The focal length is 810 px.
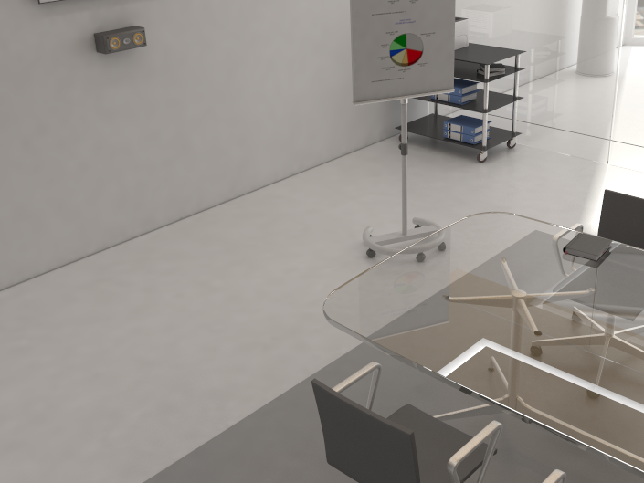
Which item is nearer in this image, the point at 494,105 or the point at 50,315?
the point at 50,315

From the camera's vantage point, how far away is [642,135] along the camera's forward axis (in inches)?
246

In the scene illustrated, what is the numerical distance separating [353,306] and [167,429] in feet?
3.76

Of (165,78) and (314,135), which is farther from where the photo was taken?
(314,135)

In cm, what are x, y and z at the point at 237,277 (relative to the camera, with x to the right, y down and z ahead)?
(-52, 22, 509)

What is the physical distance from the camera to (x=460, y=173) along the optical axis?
6506 mm

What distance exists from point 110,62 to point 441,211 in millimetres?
2489

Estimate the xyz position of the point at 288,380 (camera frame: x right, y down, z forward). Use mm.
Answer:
(-166, 690, 4087)

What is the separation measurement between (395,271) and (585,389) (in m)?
1.06

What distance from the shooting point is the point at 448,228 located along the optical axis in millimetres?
3894

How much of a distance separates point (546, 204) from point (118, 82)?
10.3 ft

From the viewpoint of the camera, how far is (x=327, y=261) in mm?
5225

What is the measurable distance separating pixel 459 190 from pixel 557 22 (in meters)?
1.64

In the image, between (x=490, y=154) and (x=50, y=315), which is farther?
(x=490, y=154)

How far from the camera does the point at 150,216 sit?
573 cm

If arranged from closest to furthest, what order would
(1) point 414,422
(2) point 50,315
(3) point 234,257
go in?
(1) point 414,422 < (2) point 50,315 < (3) point 234,257

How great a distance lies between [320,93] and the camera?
21.6 feet

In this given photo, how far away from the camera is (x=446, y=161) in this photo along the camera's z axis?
22.3 feet

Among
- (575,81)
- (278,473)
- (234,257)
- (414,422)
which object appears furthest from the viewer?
(575,81)

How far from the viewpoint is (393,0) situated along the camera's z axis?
4.60 metres

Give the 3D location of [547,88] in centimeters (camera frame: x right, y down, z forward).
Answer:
(190, -129, 670)

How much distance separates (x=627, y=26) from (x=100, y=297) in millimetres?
4299

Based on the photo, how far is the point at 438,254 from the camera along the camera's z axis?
144 inches
